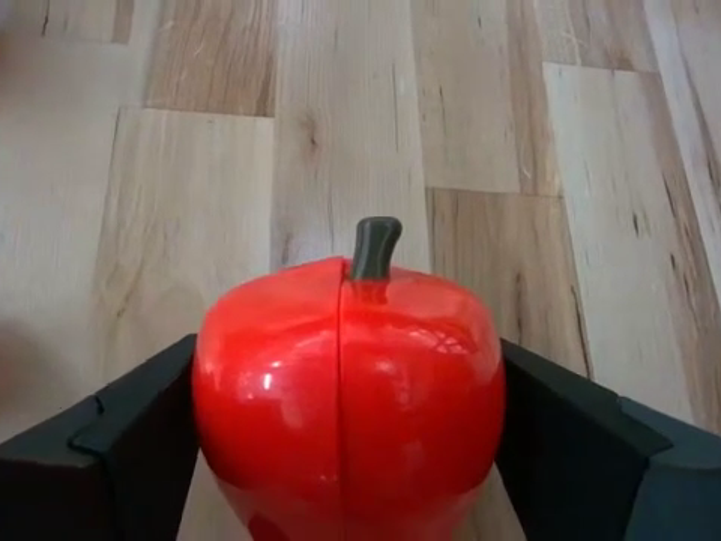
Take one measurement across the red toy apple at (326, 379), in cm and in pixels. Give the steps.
Physical size ≈ 5.1 cm
Edge pixels: (193, 379), (505, 379)
Apparent size = 505 − 193 = 312 px
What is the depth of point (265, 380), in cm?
7.2
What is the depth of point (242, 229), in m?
0.13
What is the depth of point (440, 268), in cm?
13.1
